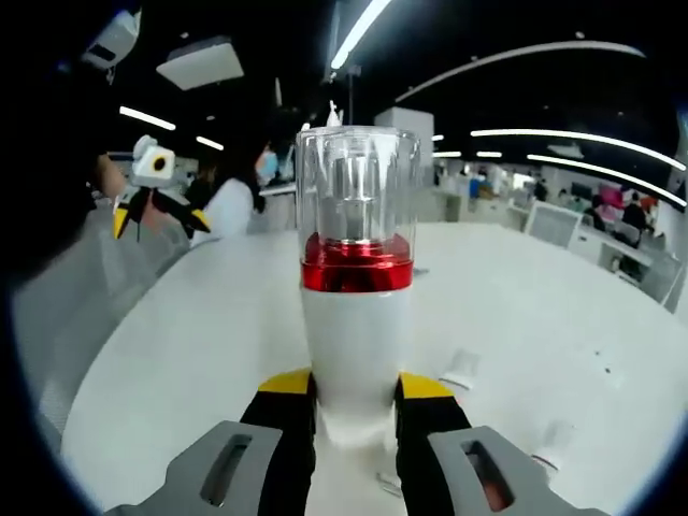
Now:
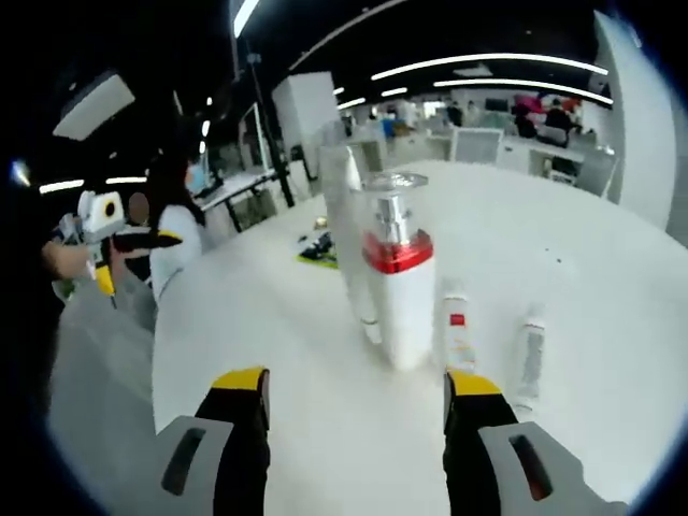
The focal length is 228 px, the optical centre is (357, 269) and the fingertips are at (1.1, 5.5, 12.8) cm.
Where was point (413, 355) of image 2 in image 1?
[354, 432]
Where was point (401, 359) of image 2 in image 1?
[334, 433]
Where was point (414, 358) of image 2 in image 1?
[356, 437]
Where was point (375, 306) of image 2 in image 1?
[309, 345]
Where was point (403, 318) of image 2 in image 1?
[339, 373]
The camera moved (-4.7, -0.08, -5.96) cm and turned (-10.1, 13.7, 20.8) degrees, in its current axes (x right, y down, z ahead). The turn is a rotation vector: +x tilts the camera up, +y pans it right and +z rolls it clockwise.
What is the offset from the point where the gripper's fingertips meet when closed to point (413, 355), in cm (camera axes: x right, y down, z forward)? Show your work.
Same point in image 1: (354, 432)
Lens distortion: significant, but it mostly cancels in the depth
Without the rotation = (354, 432) rotated by (10.1, -13.7, -20.8) degrees = (349, 379)
Parallax in x = 349 - 413 = -64 px
Pixels from centre = 349 - 357 = -8 px
Depth = (focal length × move right - pixels from centre × move ahead) / parallax = (228 × (-4.7) - (-8) × (-5.96)) / (-64) = (-1071.6 - 47.68) / (-64) = -1119.28 / (-64) = 17.5 cm
Right of the camera ≈ 4.6 cm
Down from the camera ≈ 7.1 cm
From the fingertips = (right, down, depth) - fingertips = (4.6, 7.1, 17.5) - (1.1, 5.5, 12.8) = (3.5, 1.6, 4.7) cm
Would closing now pinch that exact spot? no
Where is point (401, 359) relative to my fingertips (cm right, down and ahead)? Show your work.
Same point in image 1: (334, 433)
Lens distortion: significant, but it mostly cancels in the depth
Without the rotation = (334, 433) rotated by (10.1, -13.7, -20.8) degrees = (333, 389)
Parallax in x = 333 - 401 = -68 px
Pixels from centre = 333 - 357 = -24 px
Depth = (focal length × move right - pixels from centre × move ahead) / parallax = (228 × (-4.7) - (-24) × (-5.96)) / (-68) = (-1071.6 - 143.04) / (-68) = -1214.64 / (-68) = 17.9 cm
Right of the camera ≈ 3.7 cm
Down from the camera ≈ 7.5 cm
From the fingertips = (right, down, depth) - fingertips = (3.7, 7.5, 17.9) - (1.1, 5.5, 12.8) = (2.6, 2.0, 5.1) cm
Would closing now pinch that exact spot? no
